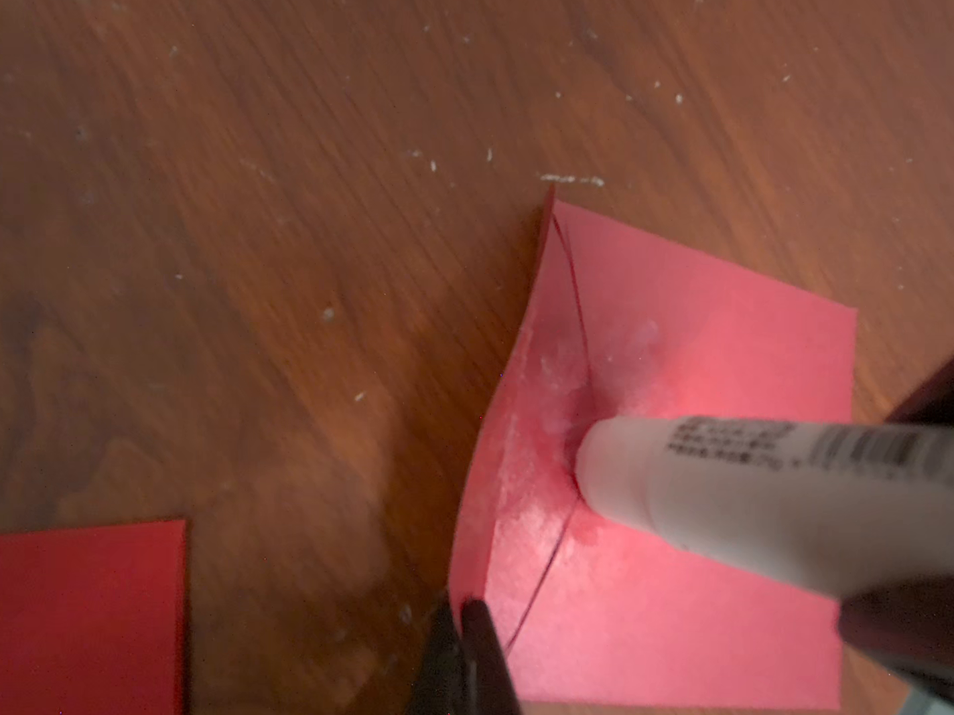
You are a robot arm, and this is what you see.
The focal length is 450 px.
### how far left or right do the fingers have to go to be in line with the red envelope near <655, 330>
0.049 m right

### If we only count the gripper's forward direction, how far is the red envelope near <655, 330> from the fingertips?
0.045 m

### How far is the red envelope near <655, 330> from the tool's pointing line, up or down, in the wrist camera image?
0.042 m up

